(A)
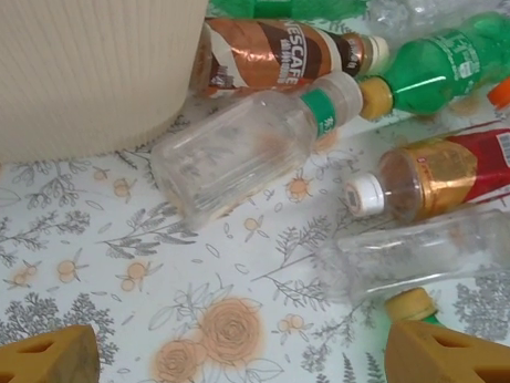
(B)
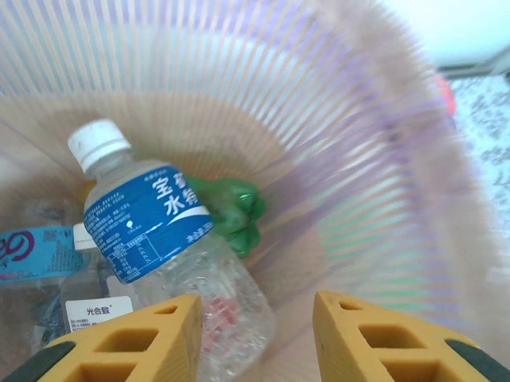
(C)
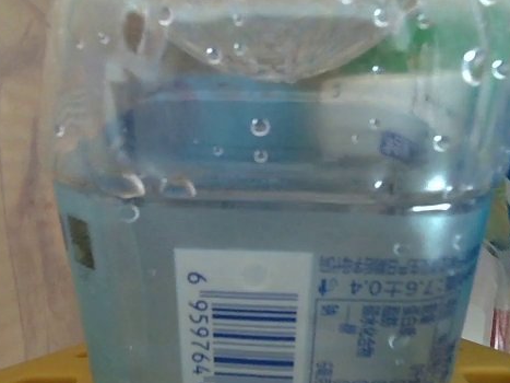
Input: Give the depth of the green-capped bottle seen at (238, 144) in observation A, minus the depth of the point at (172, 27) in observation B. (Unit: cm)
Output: 14.6
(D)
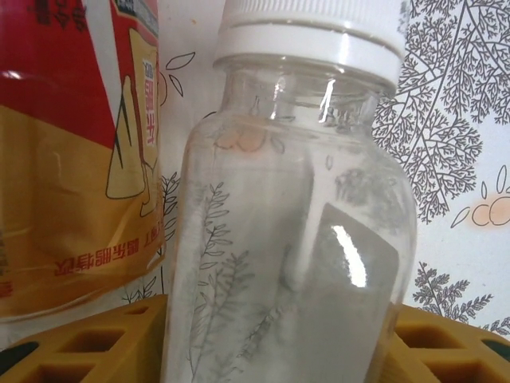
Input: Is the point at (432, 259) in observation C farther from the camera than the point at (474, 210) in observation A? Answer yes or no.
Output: No
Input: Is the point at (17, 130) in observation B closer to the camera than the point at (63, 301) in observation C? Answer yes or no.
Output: Yes
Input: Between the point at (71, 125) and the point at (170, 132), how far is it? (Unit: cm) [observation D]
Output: 5.2
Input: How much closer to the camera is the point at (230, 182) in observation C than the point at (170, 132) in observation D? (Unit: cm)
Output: 5.5
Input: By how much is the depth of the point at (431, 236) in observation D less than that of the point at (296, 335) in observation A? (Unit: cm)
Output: 19.6
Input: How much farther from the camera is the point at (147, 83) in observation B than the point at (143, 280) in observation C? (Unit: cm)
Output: 13.3
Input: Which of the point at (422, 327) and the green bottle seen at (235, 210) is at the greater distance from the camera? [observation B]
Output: green bottle seen at (235, 210)
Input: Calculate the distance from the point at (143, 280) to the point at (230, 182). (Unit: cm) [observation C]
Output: 1.7
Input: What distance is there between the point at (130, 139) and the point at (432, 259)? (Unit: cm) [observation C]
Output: 4.0
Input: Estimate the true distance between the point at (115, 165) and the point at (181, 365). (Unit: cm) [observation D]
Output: 4.2
